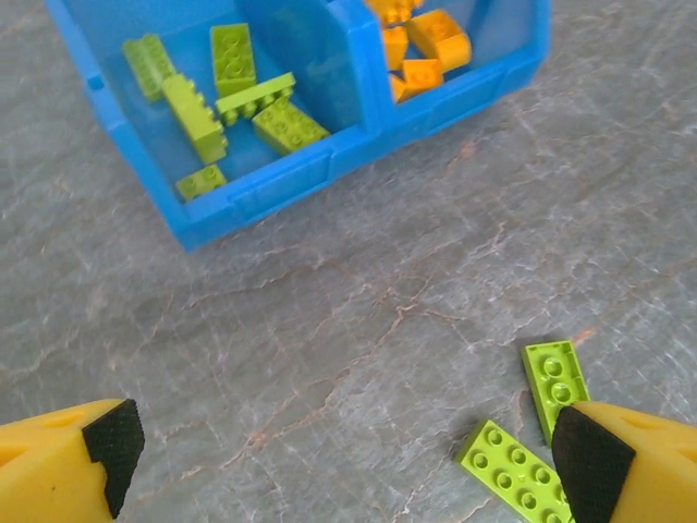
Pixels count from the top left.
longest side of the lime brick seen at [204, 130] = 2.8 inches
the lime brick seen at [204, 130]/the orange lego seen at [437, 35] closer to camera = the lime brick
